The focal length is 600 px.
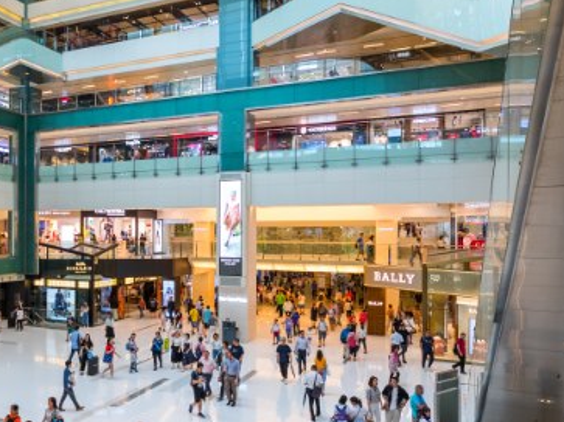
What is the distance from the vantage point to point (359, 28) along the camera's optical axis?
23003mm

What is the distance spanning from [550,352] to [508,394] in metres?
1.66

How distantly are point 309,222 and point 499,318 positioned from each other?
79.8 ft

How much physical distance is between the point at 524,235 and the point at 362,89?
1728 centimetres

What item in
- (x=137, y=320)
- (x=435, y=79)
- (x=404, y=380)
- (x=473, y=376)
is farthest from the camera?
(x=137, y=320)

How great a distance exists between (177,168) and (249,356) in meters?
8.77

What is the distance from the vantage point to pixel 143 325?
944 inches

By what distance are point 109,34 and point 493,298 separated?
1052 inches

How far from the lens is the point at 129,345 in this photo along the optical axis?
15.6 metres

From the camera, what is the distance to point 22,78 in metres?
25.9

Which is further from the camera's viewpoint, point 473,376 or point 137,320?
point 137,320

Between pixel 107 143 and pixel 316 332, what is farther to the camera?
pixel 107 143

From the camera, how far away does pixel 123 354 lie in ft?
58.1

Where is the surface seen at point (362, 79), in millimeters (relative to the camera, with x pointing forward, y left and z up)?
(22322, -2448, 4526)

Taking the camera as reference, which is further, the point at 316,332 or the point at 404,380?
the point at 316,332

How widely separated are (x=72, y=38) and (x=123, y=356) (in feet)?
59.1

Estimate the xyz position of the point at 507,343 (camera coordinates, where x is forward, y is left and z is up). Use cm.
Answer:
(783, -247, -158)

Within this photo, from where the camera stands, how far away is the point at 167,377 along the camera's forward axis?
50.0 ft

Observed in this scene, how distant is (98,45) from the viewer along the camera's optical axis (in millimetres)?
26259

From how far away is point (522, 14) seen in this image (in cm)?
466

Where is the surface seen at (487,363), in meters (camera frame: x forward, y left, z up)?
(8.83, -2.56, -2.06)

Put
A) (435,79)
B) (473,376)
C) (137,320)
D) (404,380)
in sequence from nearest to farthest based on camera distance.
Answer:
1. (473,376)
2. (404,380)
3. (435,79)
4. (137,320)

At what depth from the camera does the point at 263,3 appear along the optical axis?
988 inches
